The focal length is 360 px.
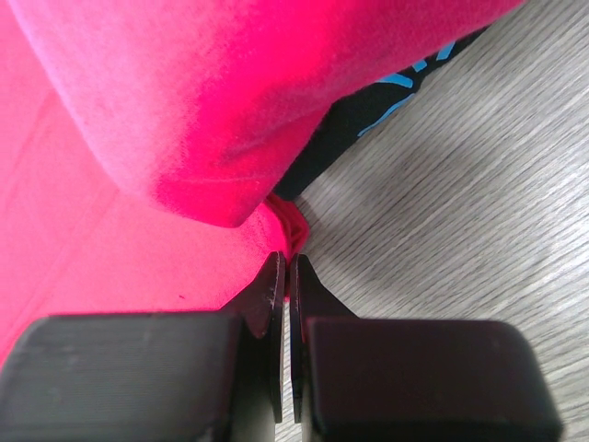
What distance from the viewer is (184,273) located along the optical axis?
0.202 metres

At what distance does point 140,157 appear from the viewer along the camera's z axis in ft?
0.254

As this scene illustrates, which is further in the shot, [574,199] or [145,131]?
[574,199]

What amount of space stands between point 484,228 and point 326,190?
0.205ft

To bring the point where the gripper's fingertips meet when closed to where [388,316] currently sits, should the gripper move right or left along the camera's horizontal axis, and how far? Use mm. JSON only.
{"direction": "right", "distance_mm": 41}

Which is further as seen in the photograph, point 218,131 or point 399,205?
point 399,205

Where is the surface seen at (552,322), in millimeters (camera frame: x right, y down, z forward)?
(87, 35, 121)

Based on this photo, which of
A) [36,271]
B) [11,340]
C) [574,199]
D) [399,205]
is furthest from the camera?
[11,340]

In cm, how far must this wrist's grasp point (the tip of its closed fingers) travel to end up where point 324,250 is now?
1.9

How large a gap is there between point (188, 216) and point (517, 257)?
0.360 ft

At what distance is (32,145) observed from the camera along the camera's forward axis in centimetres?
26.1

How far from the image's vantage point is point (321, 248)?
159mm

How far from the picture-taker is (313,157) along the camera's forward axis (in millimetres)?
114

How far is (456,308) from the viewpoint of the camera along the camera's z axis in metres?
0.136

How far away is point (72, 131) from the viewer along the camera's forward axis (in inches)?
9.24

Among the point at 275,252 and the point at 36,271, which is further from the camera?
the point at 36,271

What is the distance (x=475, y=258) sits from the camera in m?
0.130

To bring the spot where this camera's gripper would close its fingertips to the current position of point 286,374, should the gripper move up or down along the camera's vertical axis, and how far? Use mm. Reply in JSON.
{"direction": "down", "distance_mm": 26}

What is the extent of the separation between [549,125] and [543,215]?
2.9 centimetres

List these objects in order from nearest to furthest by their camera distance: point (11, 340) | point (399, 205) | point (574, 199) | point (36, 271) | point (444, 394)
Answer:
1. point (444, 394)
2. point (574, 199)
3. point (399, 205)
4. point (36, 271)
5. point (11, 340)

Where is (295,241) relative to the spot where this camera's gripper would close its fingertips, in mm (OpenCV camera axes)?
(3, -9, 10)

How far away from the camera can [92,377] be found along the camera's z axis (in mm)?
31

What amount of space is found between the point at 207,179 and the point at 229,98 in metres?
0.024

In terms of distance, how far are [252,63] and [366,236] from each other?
0.334 ft

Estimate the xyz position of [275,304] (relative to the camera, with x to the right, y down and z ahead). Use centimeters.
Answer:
(-0.5, 2.1, 9.1)

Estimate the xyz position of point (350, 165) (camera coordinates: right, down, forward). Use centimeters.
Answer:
(2.2, -2.3, 14.8)

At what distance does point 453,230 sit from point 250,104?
9.7cm
